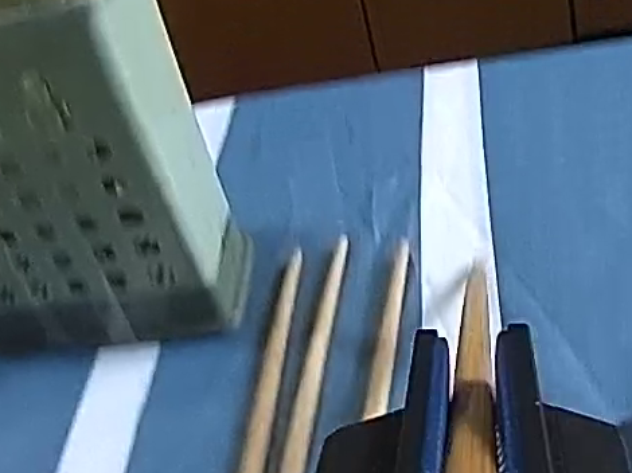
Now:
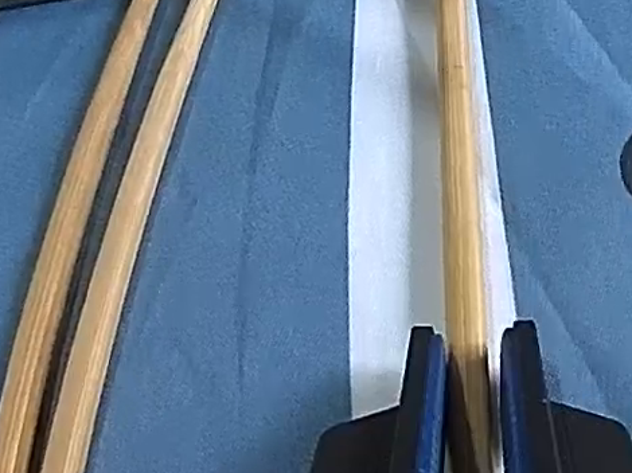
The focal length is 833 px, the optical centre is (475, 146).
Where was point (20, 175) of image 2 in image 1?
[203, 468]
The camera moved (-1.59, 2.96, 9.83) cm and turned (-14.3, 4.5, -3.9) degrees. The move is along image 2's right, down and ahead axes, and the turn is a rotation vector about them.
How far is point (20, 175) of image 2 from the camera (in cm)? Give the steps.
In image 1: (203, 468)
Lens distortion: too large to triangulate
Estimated depth ≈ 16.4 cm
